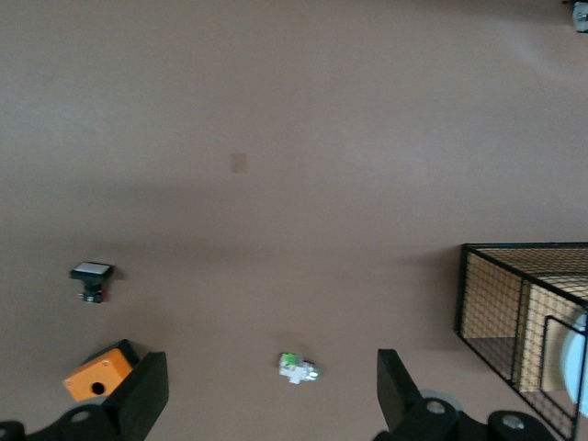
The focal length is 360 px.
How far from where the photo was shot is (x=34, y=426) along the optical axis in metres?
0.607

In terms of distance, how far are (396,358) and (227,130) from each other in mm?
463

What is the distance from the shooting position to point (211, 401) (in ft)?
2.006

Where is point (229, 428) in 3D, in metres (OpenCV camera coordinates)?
(-0.119, 0.359, 0.622)

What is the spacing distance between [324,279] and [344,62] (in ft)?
1.093

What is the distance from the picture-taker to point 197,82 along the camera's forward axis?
1.702 feet

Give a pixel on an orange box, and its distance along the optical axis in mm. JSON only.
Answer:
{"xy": [96, 375], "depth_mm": 529}

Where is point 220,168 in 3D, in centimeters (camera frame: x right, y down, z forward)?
(-11.7, -8.5, 54.2)

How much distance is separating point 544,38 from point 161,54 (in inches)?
22.22

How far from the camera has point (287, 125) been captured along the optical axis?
1.752 ft

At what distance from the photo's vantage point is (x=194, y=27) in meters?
0.505

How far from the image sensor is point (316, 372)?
58.5cm

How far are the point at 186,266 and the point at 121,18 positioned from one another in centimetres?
37.3

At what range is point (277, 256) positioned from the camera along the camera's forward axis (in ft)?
1.869

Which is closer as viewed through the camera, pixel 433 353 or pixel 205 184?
pixel 205 184

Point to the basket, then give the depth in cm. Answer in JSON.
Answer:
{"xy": [495, 304], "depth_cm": 51.4}

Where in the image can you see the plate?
[577,363]

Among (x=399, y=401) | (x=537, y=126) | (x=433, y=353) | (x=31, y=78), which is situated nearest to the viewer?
(x=399, y=401)

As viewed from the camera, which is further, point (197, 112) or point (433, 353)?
point (433, 353)

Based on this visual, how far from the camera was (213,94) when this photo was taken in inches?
20.56
